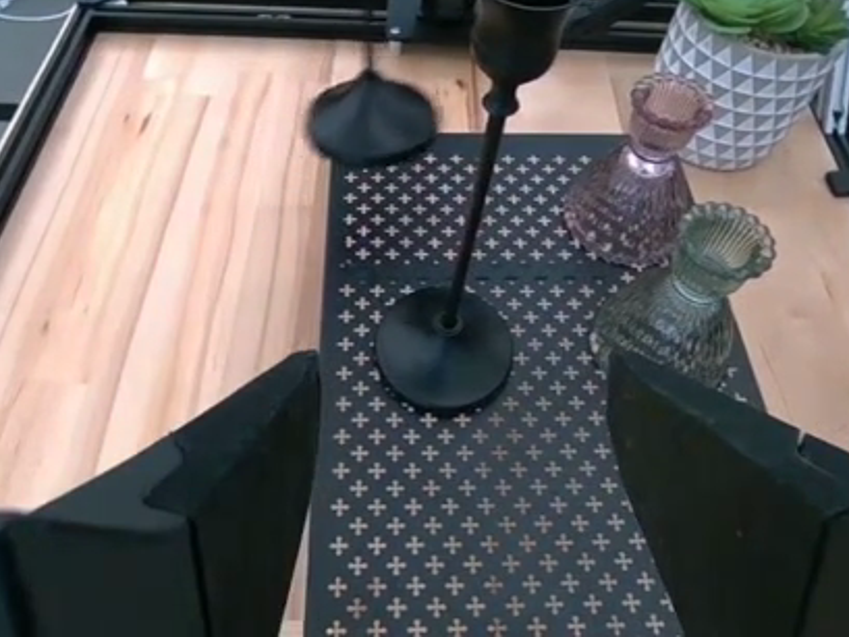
How far in the gripper's pointing direction does the black holder seen at x=441, y=339 lie beyond the fingertips?
=> approximately 7.9 in
